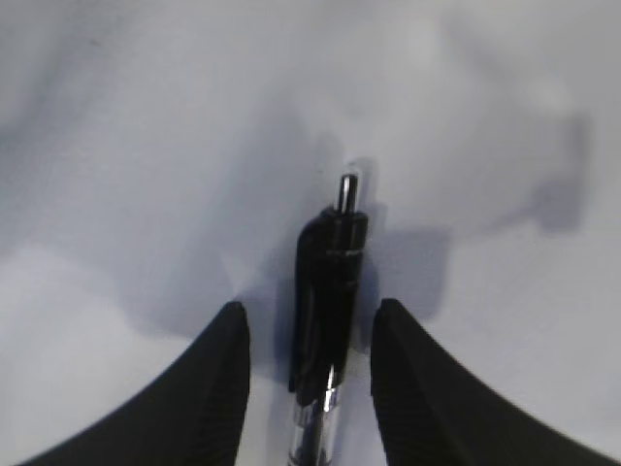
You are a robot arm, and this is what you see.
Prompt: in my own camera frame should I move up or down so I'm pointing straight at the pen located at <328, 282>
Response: Up

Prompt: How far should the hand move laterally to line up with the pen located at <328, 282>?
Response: 0.2 inches right

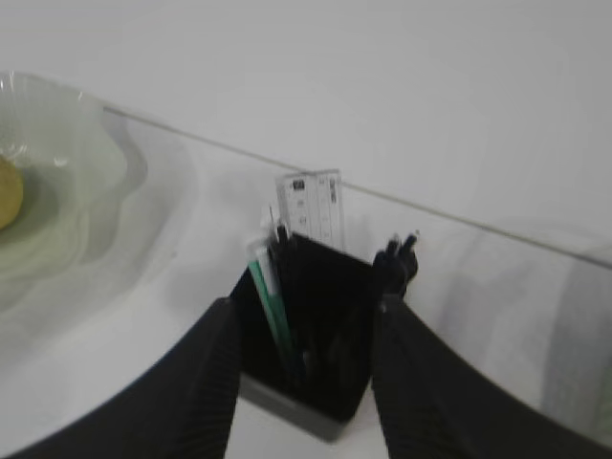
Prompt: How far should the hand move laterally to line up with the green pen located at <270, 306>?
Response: 0.6 inches left

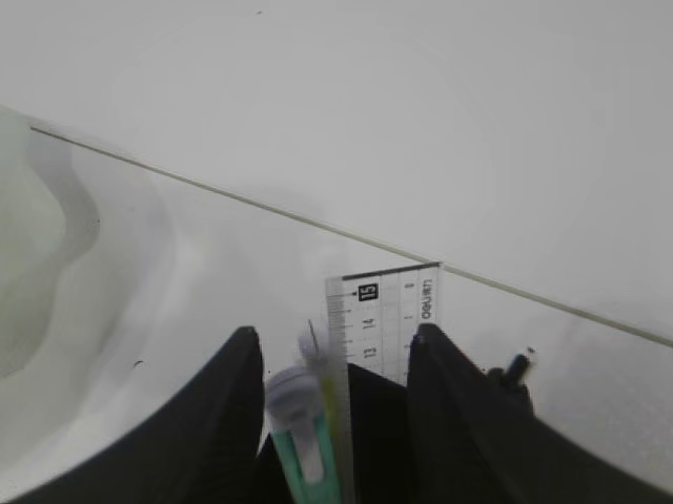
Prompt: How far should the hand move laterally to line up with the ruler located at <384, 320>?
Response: 0.5 inches right

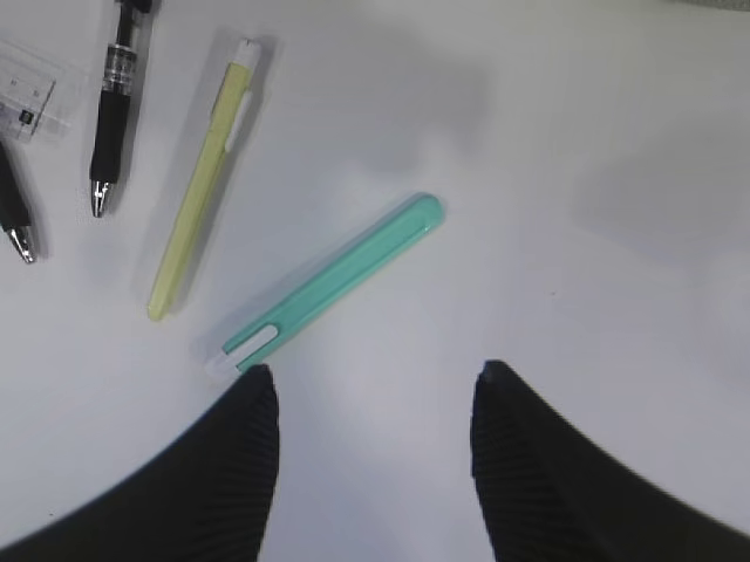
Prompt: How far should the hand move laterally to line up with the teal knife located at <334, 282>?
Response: 0.6 inches left

